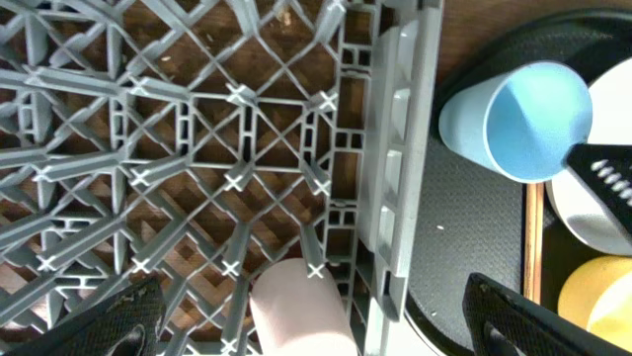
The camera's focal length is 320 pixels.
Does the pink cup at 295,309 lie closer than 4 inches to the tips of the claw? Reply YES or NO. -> NO
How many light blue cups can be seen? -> There is one light blue cup.
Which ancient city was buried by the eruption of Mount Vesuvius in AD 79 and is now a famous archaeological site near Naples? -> The city was Pompeii.
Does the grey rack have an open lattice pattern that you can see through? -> Yes, the rack has an open lattice with gaps you can see through.
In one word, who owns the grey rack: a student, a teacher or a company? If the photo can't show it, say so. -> Unknown
